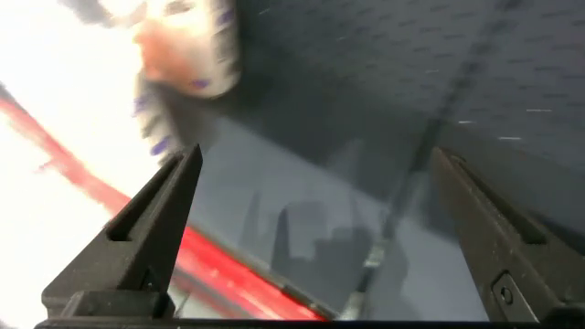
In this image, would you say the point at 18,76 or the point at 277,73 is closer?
the point at 18,76

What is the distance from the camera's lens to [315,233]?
0.33m

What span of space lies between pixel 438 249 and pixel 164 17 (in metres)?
0.39

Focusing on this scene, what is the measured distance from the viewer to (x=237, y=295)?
0.31 metres

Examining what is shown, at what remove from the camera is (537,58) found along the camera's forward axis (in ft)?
1.01

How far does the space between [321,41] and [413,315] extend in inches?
14.03

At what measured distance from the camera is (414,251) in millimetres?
316

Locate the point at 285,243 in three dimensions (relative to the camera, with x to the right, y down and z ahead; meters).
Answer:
(-0.009, 0.084, 0.319)

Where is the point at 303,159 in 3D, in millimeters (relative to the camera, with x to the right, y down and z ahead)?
(12, -6, 374)

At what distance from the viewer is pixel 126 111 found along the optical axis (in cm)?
23.1

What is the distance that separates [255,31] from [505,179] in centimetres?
40.8

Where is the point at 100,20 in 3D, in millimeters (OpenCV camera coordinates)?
(-160, -119, 247)

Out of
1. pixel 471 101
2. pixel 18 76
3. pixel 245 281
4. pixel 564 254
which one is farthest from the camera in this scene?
pixel 471 101

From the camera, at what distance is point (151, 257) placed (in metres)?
0.08

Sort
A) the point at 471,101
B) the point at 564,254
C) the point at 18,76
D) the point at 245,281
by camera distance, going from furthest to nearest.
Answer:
the point at 471,101 > the point at 245,281 > the point at 18,76 > the point at 564,254

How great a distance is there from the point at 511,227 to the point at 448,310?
249mm

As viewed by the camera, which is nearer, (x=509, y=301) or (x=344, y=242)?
(x=509, y=301)

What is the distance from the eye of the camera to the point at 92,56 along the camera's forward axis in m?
0.22

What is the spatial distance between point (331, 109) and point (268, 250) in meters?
0.21

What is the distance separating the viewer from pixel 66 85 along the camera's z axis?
221 millimetres

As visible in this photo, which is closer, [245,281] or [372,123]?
[245,281]

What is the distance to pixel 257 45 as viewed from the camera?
492 millimetres

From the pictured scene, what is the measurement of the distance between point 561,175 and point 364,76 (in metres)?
0.27
